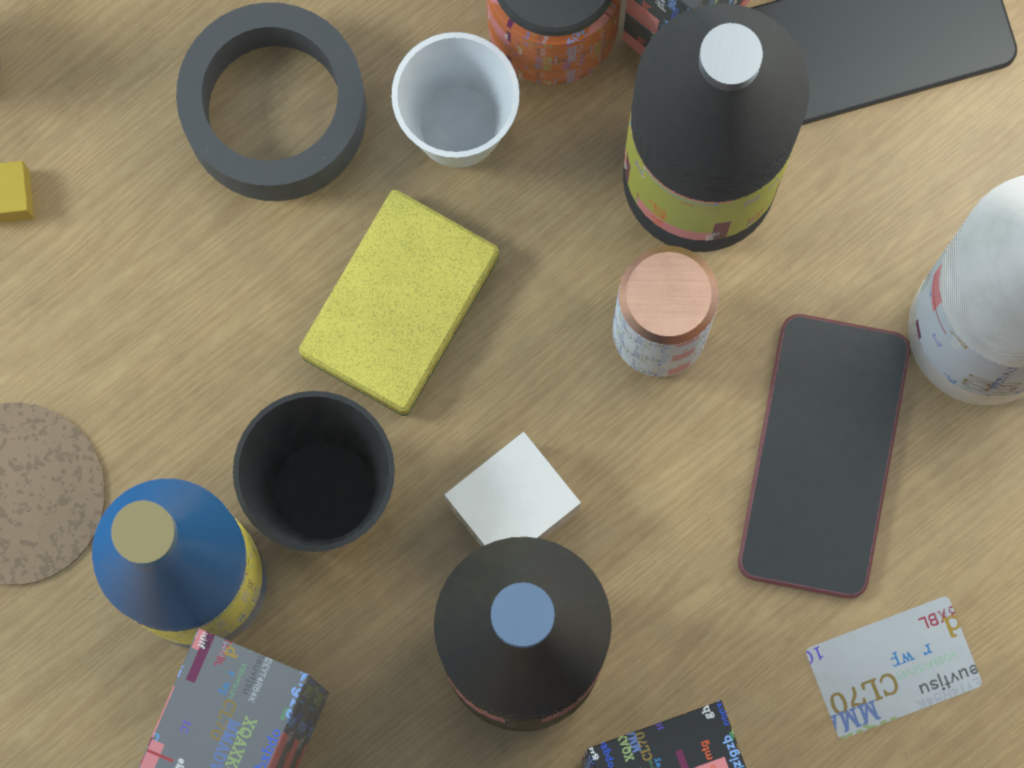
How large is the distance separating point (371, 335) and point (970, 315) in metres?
0.36

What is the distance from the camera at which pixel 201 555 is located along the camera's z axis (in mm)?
1785

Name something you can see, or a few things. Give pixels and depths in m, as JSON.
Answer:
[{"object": "card", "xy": [893, 667], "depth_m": 1.998}, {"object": "phone", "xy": [824, 456], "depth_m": 2.007}]

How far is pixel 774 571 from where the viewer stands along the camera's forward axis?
1998 millimetres

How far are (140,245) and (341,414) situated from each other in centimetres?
17.8

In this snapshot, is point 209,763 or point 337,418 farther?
point 337,418

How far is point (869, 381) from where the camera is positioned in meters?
2.01

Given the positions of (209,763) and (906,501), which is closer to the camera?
(209,763)

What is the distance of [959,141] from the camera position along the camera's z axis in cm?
203.9

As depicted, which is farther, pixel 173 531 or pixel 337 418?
pixel 337 418

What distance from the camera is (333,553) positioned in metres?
2.01

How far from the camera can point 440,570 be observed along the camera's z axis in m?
2.01

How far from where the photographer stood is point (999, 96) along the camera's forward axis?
2.04 m

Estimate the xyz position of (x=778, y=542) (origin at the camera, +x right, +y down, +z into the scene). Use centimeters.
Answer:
(14.9, 8.8, 200.0)

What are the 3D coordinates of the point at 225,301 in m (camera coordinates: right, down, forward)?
(-0.162, -0.047, 2.028)

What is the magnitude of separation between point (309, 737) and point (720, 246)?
1.176ft

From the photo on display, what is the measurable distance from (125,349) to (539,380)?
0.769ft

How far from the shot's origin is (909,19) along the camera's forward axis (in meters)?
2.04
